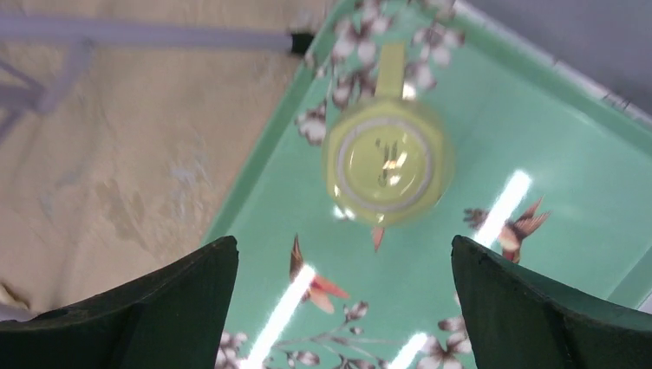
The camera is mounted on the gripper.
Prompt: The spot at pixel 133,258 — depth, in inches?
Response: 14.1 in

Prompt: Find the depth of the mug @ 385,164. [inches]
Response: 7.2 in

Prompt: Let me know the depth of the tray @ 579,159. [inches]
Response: 10.5 in

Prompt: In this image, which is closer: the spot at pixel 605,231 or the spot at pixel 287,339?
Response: the spot at pixel 605,231

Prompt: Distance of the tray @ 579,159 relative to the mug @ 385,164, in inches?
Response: 7.1 in

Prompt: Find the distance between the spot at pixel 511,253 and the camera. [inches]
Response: 11.2 in

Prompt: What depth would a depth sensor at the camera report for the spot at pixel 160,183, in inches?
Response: 13.5 in

